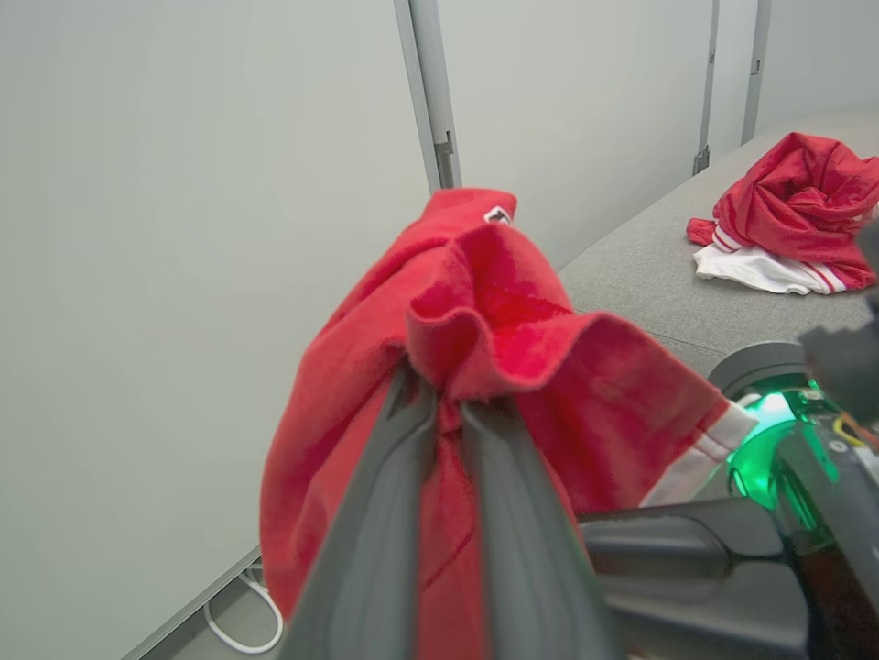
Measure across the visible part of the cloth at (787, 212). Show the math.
Real size ≈ 15.4 cm
Opposite edges: (774, 291), (801, 133)
Size in the image = √((801 - 774)² + (291 - 133)²) = 160 px
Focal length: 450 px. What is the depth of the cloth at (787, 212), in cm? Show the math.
Distance = focal length × real size / size in the image = 450 × 15.4 / 160 = 43.3 cm
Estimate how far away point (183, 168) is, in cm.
44.2
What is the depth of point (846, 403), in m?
0.072
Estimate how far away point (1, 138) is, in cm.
34.2
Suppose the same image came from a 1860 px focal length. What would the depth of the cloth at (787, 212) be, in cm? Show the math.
Distance = focal length × real size / size in the image = 1860 × 15.4 / 160 = 179.0 cm
